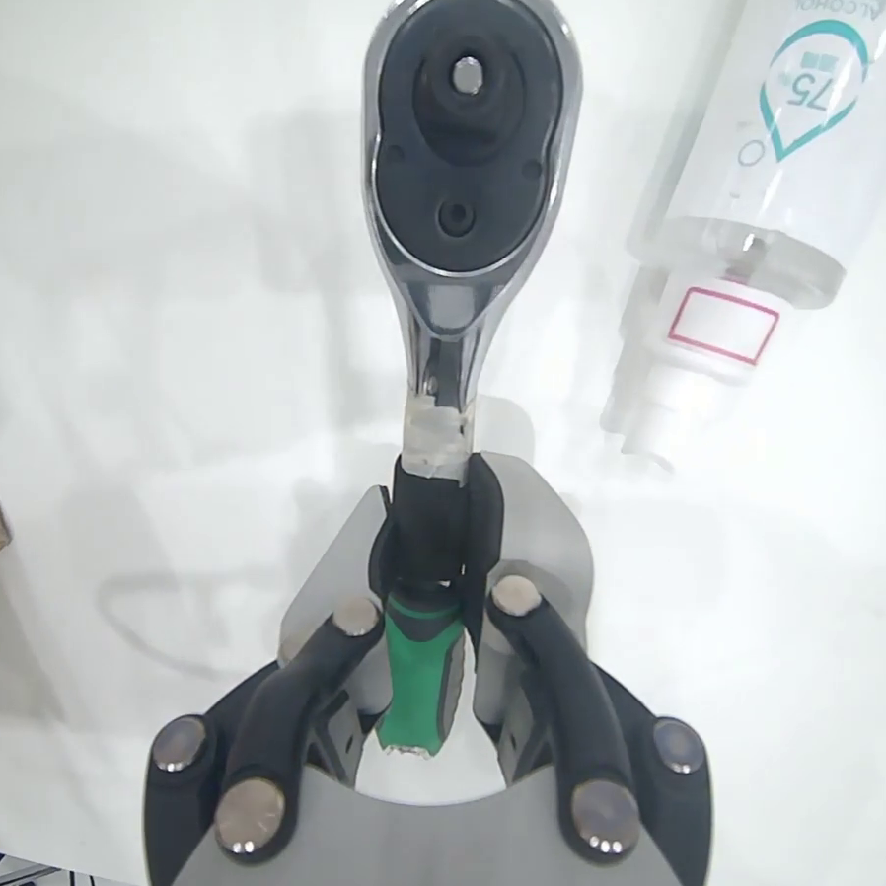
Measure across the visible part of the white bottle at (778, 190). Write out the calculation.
True size ≈ 3.9 cm
Opposite edges: (691, 152), (866, 230)
Apparent size = √((866 − 691)² + (230 − 152)²) = 192 px
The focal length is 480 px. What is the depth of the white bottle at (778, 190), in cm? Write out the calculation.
Distance from the camera = focal length × true size / apparent size = 480 × 3.9 / 192 = 9.8 cm
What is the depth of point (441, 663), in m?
0.114
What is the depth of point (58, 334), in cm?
14.8
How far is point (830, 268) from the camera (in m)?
0.093
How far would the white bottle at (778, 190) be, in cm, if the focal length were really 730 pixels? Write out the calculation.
Distance from the camera = focal length × true size / apparent size = 730 × 3.9 / 192 = 14.8 cm
